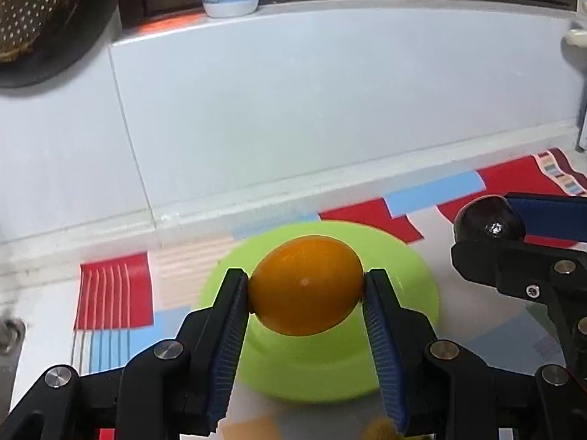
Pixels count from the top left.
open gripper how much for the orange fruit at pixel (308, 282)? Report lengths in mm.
37 mm
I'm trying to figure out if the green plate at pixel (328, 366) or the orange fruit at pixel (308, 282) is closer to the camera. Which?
the orange fruit
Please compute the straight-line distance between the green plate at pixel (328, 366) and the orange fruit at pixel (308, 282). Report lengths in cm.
20.8 cm
